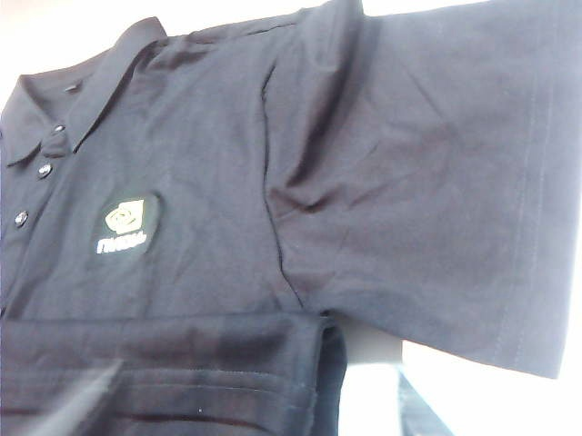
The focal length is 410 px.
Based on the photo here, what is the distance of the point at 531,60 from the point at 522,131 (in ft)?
0.127

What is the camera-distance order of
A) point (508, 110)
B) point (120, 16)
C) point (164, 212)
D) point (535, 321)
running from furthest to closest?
point (120, 16) > point (164, 212) > point (508, 110) > point (535, 321)

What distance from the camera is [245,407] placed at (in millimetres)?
162

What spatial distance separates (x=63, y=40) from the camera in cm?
44.6

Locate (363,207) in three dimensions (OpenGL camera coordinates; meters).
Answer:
(0.031, 0.004, -0.190)

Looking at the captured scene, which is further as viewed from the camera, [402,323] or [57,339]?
[57,339]

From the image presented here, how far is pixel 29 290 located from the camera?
0.862 feet

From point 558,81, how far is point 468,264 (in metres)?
0.090

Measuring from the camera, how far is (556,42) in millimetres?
185

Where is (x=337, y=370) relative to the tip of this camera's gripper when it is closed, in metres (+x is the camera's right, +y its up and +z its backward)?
(0.025, -0.022, -0.064)

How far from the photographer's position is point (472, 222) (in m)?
0.165

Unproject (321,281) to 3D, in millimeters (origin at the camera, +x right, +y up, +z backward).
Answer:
(11, -28, -180)

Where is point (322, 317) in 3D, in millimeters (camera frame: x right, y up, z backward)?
(10, -40, -162)

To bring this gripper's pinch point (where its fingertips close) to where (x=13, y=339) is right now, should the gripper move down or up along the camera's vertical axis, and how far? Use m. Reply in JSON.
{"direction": "down", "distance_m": 0.034}

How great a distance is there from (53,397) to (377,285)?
17.2cm

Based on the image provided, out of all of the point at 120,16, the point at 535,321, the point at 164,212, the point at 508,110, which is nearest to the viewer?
the point at 535,321

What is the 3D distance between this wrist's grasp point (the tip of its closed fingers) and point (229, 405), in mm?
81

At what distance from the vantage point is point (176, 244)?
0.746 feet

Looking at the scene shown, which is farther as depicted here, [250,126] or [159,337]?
[250,126]

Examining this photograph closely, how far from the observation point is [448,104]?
19.5 cm

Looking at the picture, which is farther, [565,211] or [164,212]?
[164,212]

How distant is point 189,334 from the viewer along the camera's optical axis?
7.18 inches

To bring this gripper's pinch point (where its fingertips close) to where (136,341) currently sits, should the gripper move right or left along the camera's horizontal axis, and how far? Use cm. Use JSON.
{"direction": "left", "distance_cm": 6.6}

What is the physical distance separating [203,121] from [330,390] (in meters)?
0.188

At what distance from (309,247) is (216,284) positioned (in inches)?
1.99

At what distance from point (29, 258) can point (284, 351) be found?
21.0cm

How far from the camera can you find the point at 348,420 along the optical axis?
5.98 inches
